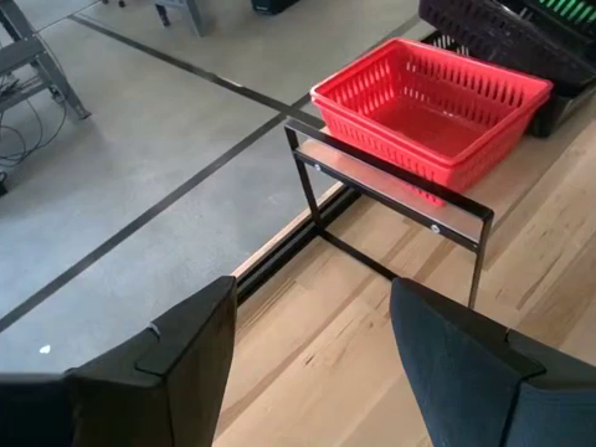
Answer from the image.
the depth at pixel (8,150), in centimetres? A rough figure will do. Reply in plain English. In camera coordinates, pixel (8,150) has a depth of 267 centimetres.
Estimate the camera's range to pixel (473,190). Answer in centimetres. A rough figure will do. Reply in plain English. Seen from the camera, pixel (473,190) lies at a depth of 33 centimetres.
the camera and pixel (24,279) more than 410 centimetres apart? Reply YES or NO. NO.
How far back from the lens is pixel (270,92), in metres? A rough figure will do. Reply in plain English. From the lens, pixel (270,92) is about 2.48 metres away.
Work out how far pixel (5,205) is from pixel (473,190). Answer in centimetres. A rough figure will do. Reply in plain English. From pixel (5,205) to pixel (473,190) it is 270 centimetres.
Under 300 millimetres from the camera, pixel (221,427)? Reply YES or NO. NO.
